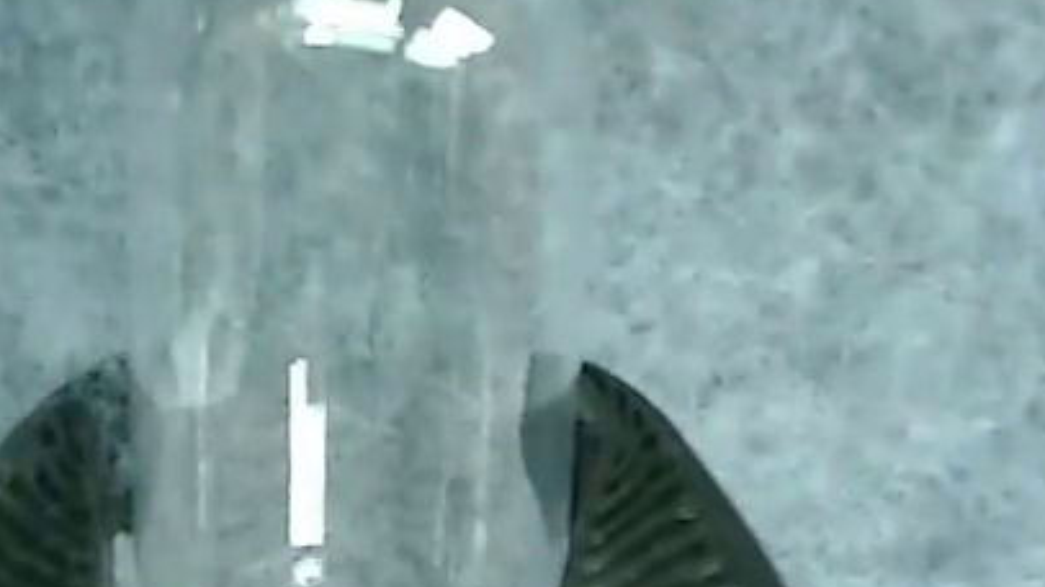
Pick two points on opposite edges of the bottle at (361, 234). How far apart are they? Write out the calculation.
Physical span ≈ 4.9 cm
Edges: (132, 234), (582, 234)
Apparent span = 582 - 132 = 450 px
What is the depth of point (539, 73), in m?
0.119
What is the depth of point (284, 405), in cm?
11.6
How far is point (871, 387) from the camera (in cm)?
13.1
